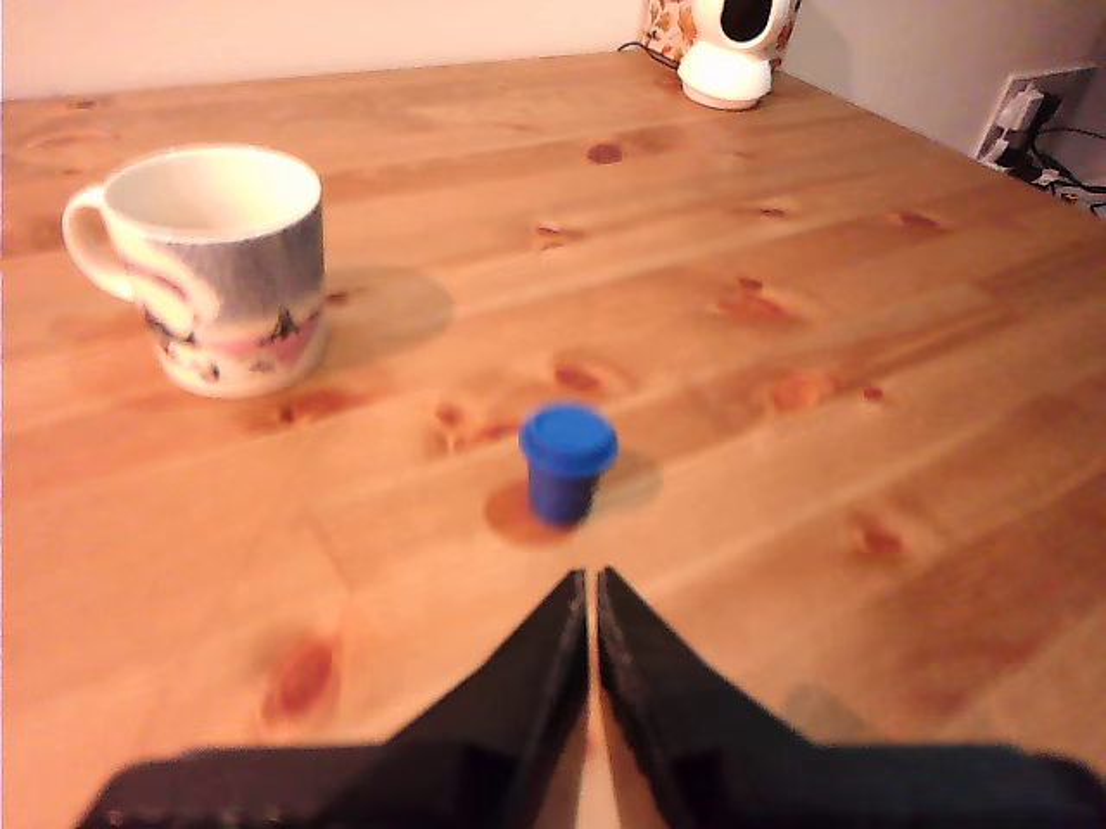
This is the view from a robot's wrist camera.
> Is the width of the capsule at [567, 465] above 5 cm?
no
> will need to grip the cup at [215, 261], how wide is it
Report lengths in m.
around 0.111 m
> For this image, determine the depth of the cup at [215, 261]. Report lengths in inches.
around 11.5 in
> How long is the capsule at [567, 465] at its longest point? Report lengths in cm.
around 4.9 cm
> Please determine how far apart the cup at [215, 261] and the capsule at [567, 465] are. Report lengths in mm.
around 152 mm
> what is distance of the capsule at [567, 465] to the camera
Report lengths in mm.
around 275 mm
